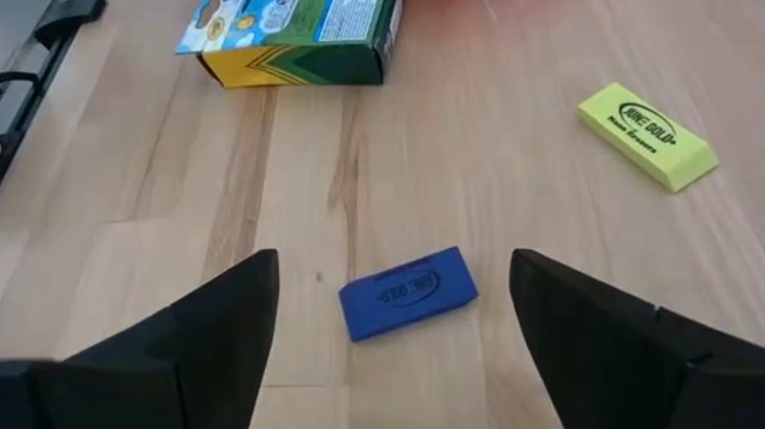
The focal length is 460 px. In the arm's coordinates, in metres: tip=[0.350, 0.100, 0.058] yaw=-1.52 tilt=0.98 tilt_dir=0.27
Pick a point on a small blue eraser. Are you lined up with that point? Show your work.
Small blue eraser: pixel (407, 290)
Where the gripper would land if lowered vertically: (435, 338)
Offset right in the picture ≈ -0.008 m
Offset up in the picture ≈ 0.016 m
Picture right, in the arm's axes = (cos(yaw), sin(yaw)) = (cos(-1.52), sin(-1.52)) = (0.051, -0.999)
Picture up, in the arm's axes = (-sin(yaw), cos(yaw)) = (0.999, 0.051)
Move = offset right × picture right + offset up × picture up = -0.008 × (0.051, -0.999) + 0.016 × (0.999, 0.051) = (0.016, 0.009) m
New position = tip + move = (0.350, 0.100) + (0.016, 0.009) = (0.366, 0.109) m
Length of the move = √(0.016² + 0.009²) = 0.018 m
Lined up (within 0.02 m)? 0.018 < 0.02, so yes
